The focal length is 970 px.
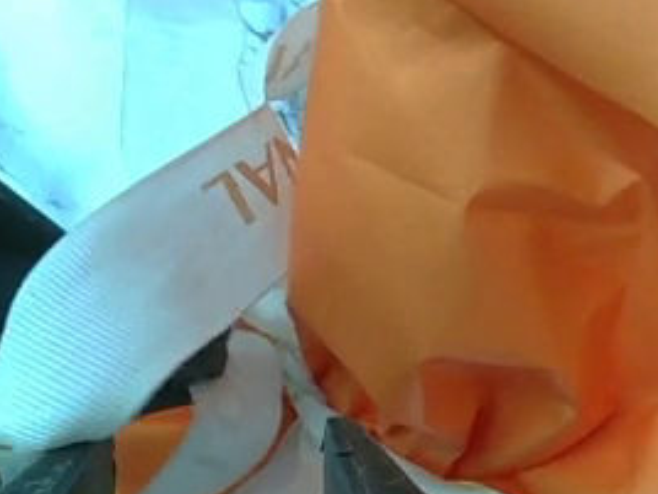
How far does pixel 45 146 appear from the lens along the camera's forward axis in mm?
299

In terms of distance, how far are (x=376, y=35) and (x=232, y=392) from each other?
6.3 centimetres

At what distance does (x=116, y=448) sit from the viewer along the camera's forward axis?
13.8 cm

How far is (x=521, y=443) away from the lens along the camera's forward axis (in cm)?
13.9

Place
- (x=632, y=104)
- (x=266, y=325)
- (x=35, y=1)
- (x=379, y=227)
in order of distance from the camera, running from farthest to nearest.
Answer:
1. (x=35, y=1)
2. (x=266, y=325)
3. (x=379, y=227)
4. (x=632, y=104)

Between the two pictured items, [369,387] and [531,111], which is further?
[369,387]

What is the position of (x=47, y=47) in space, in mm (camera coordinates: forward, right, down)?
(297, -87, -62)

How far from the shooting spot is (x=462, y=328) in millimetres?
125

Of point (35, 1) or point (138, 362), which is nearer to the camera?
point (138, 362)

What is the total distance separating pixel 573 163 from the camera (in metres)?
0.115

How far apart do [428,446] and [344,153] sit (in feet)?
0.161

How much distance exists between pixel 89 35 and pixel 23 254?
152mm

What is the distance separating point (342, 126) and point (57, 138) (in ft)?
0.639

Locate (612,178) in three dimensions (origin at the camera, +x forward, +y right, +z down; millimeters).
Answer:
(114, 32, -8)

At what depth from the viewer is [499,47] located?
0.111m

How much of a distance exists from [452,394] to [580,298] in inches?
0.94

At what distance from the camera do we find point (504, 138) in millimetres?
115

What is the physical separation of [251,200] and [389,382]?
0.034 meters

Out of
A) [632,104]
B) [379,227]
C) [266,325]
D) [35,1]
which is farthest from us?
[35,1]

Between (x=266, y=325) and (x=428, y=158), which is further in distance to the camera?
(x=266, y=325)

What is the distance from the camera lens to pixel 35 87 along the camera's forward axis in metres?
0.300

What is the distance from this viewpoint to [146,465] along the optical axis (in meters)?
0.142

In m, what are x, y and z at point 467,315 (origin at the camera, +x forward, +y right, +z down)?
(0.125, 0.018, 0.009)
